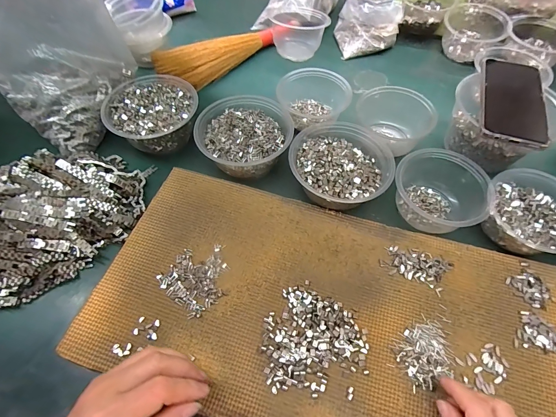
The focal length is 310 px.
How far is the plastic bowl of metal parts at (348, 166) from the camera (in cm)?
43.0
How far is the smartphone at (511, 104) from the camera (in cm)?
41.2
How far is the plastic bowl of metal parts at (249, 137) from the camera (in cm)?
45.9
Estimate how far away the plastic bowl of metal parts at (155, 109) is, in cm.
47.9
